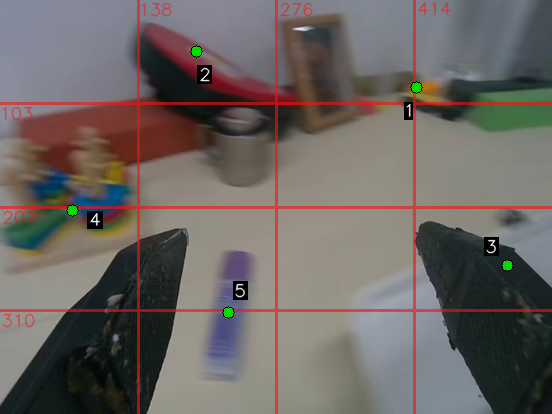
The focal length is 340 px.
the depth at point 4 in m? Roughly 0.375 m.
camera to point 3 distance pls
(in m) Looks like 0.071 m.
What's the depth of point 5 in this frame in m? The camera is 0.281 m from point 5.
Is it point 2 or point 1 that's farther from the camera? The more distant is point 1.
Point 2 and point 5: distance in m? ~0.447 m
